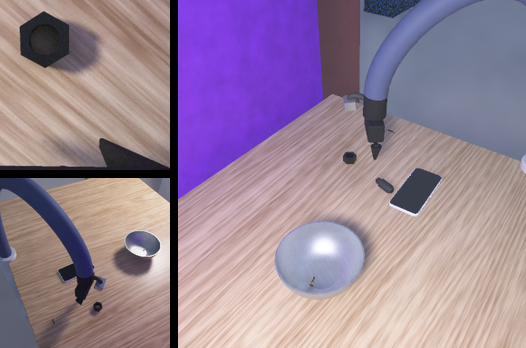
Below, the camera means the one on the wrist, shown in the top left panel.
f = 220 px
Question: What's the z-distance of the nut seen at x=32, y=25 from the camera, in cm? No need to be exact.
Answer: 14

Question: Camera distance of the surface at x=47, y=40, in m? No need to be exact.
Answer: 0.16

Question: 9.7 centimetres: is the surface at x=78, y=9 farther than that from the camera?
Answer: Yes

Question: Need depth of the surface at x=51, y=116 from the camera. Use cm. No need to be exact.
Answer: 17

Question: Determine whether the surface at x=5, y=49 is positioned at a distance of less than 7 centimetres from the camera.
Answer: No

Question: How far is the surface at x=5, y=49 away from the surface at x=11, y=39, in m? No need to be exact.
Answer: 0.01

